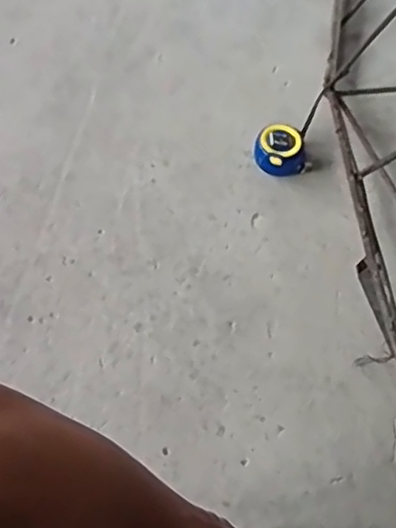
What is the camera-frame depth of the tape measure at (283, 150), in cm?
89.5
